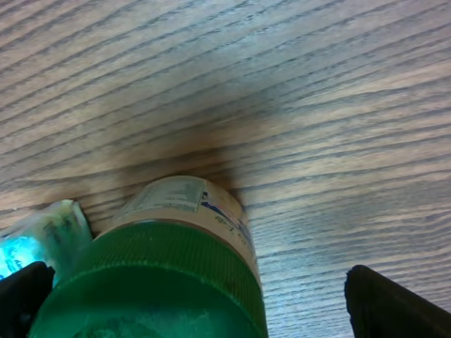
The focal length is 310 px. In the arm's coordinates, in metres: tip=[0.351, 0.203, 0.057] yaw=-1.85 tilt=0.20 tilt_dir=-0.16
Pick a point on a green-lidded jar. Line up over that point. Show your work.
Green-lidded jar: pixel (163, 281)
Spot straight below the gripper: (207, 279)
Gap right in the picture ~ -0.009 m
Gap up in the picture ~ 0.013 m
Picture right, in the arm's axes = (cos(yaw), sin(yaw)) = (cos(-1.85), sin(-1.85)) = (-0.276, -0.961)
Picture up, in the arm's axes = (-sin(yaw), cos(yaw)) = (0.961, -0.276)
Move = gap right * picture right + gap up * picture up = -0.009 * (-0.276, -0.961) + 0.013 * (0.961, -0.276) = (0.015, 0.005) m
Goal = tip + move = (0.351, 0.203) + (0.015, 0.005) = (0.366, 0.208) m
Length of the move = sqrt(0.015**2 + 0.005**2) = 0.016 m
Lined up before moving (within 0.02 m)? 0.016 < 0.02, so yes
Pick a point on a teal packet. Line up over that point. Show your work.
Teal packet: pixel (48, 238)
Spot straight below the gripper: (207, 279)
Gap right in the picture ~ -0.066 m
Gap up in the picture ~ -0.001 m
Picture right, in the arm's axes = (cos(yaw), sin(yaw)) = (cos(-1.85), sin(-1.85)) = (-0.276, -0.961)
Picture up, in the arm's axes = (-sin(yaw), cos(yaw)) = (0.961, -0.276)
Move = gap right * picture right + gap up * picture up = -0.066 * (-0.276, -0.961) + (-0.001) * (0.961, -0.276) = (0.017, 0.064) m
Goal = tip + move = (0.351, 0.203) + (0.017, 0.064) = (0.368, 0.267) m
Length of the move = sqrt(0.017**2 + 0.064**2) = 0.066 m
Lined up before moving (within 0.02 m)? 0.066 >= 0.02, so no
